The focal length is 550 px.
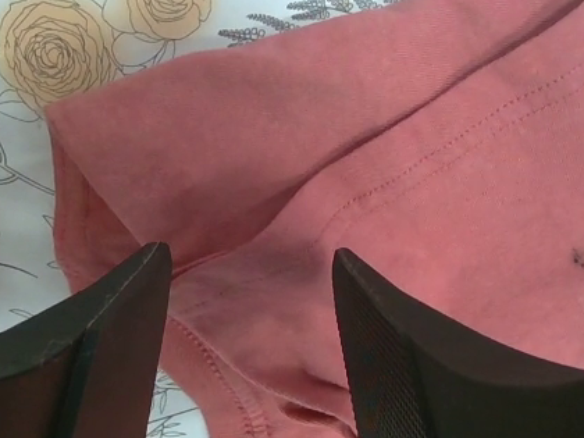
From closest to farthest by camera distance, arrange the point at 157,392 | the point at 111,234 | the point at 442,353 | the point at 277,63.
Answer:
the point at 442,353 < the point at 277,63 < the point at 111,234 < the point at 157,392

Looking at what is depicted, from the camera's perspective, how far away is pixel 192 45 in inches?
6.57

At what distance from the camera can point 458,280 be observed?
18.2 cm

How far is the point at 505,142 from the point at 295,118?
0.063 meters

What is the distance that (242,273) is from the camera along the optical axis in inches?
6.55

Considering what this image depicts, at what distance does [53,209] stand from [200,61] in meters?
0.077

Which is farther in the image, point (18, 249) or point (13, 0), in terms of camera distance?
point (18, 249)

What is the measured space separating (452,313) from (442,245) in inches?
0.97

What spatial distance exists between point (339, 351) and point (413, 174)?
0.200ft

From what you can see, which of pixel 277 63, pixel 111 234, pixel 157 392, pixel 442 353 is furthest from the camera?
pixel 157 392

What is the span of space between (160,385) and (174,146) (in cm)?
10.0

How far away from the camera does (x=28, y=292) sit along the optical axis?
192 mm

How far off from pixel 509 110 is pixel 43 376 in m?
0.144

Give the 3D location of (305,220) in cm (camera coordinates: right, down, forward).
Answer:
(0.4, 0.0, 16.4)

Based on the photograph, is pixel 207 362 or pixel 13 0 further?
pixel 207 362

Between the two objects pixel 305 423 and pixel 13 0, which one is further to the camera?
pixel 305 423

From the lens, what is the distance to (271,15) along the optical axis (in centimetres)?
16.5

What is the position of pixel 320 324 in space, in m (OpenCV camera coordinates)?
(0.009, 0.033, 0.176)

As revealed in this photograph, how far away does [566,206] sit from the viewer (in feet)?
0.572

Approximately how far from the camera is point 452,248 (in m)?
0.178

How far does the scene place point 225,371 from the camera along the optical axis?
0.626ft

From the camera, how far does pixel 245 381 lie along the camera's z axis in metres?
0.191

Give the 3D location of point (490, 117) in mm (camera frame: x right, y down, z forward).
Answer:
(58, -30, 162)
